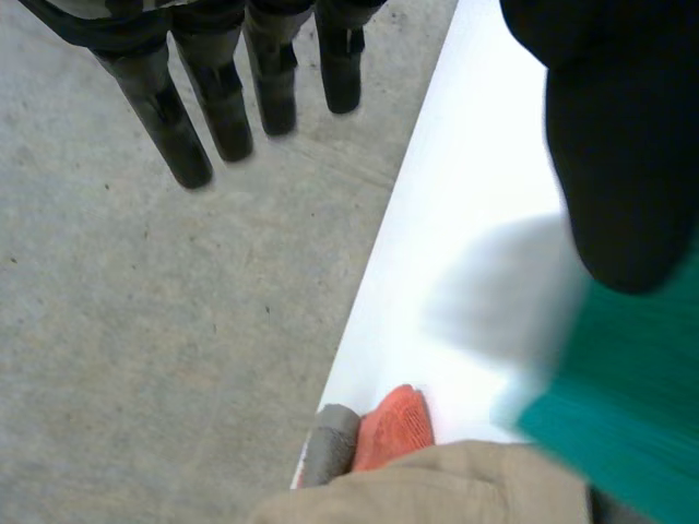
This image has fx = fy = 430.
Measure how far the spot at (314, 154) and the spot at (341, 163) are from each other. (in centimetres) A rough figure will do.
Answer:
4 cm
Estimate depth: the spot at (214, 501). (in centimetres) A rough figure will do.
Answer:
51 cm
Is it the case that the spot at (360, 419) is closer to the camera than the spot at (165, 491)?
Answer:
Yes
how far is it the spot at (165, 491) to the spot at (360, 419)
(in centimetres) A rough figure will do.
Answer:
30 cm
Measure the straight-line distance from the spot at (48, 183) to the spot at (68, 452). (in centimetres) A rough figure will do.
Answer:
30 cm
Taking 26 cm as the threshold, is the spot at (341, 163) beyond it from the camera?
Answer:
Yes
